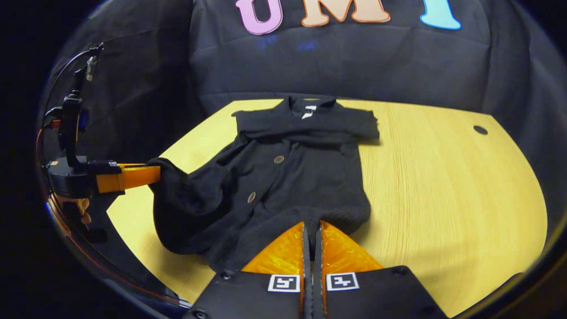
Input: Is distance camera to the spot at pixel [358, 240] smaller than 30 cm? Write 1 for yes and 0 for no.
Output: 1
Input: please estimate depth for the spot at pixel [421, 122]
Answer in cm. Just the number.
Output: 40.8
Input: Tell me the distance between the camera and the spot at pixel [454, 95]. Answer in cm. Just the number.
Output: 44.1
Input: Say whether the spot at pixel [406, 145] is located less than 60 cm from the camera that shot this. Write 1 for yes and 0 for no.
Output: 1
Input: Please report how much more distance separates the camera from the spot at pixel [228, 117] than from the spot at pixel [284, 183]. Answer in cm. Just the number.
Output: 35.6
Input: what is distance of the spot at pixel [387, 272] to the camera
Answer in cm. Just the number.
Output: 6.2
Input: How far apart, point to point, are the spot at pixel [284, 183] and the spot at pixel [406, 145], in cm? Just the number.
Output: 27.7
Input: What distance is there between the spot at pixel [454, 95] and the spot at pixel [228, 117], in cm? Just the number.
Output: 86.9
